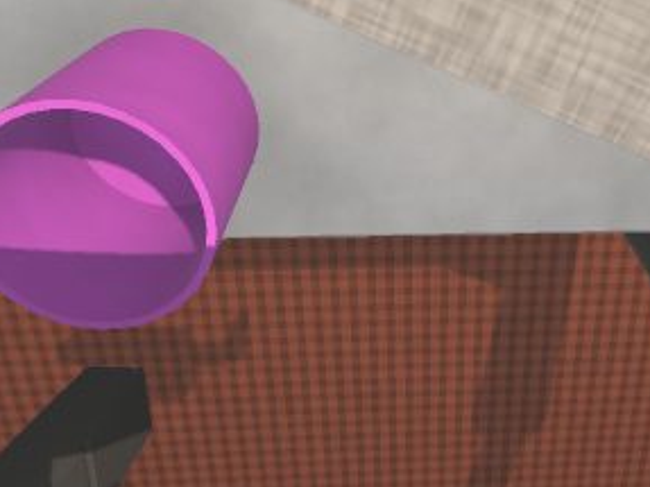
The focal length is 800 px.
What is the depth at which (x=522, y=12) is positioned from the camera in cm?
33.6

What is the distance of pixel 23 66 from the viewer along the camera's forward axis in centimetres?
36.6

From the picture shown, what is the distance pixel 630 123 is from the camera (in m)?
0.353

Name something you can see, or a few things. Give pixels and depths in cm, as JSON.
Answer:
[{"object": "mug", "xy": [105, 184], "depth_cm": 38.0}]

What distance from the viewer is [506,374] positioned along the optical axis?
1453 millimetres

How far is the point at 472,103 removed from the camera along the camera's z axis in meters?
0.357
